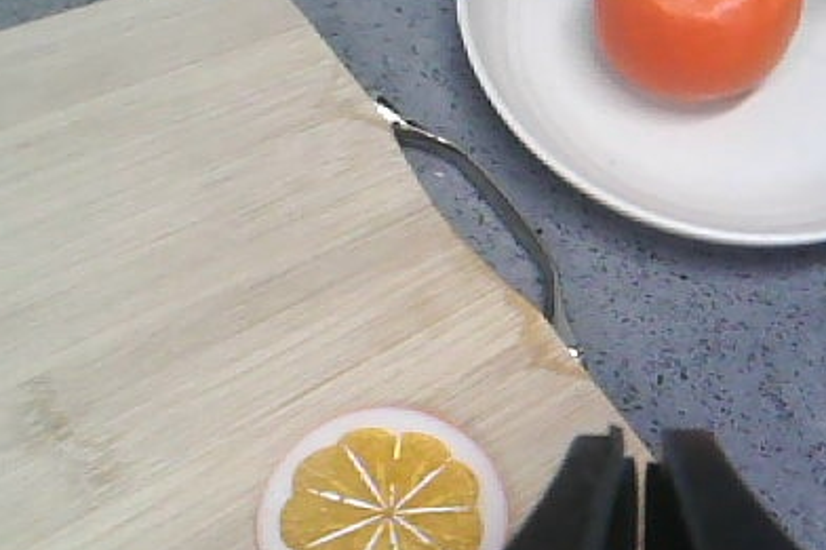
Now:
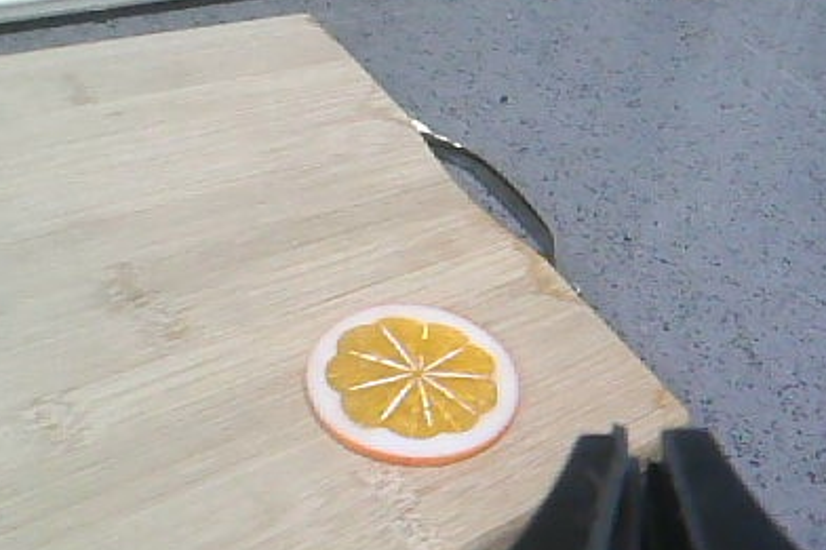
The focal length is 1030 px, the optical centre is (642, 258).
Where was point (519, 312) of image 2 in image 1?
[509, 399]
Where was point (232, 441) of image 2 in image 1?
out of view
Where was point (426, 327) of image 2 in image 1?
[399, 441]
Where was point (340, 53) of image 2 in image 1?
[294, 18]
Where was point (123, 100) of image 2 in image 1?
[30, 122]
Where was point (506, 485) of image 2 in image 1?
out of view
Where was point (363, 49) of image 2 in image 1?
out of view
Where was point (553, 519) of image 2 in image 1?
on the gripper
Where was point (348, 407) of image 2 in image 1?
out of view
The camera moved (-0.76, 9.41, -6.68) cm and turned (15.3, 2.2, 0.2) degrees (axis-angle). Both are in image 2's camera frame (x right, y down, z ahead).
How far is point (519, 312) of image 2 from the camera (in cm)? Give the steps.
Match in image 1: (509, 399)
Lens distortion: small
Without the rotation = (509, 399) rotated by (-15.3, -2.2, -0.2) degrees = (457, 700)
Parallax in y = 700 - 312 = 388 px
Pixels from centre = 700 - 258 = 442 px
Depth = (focal length × move down - pixels from centre × move ahead) / parallax = (1030 × 9.41 - 442 × (-6.68)) / 388 = (9692.3 - (-2952.56)) / 388 = 12644.86 / 388 = 32.6 cm
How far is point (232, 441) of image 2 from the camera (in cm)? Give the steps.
Match in image 1: out of view, so can't triangulate
Estimated depth ≈ 26.7 cm
